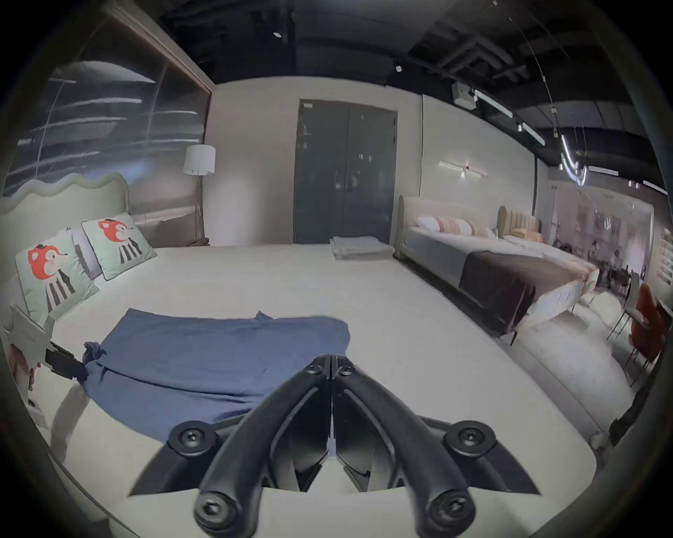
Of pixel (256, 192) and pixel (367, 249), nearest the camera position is pixel (367, 249).
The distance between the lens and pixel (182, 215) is 190 centimeters.
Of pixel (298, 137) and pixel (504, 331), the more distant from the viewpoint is pixel (298, 137).
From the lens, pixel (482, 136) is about 250 centimeters away.
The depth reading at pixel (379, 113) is 229 centimeters.
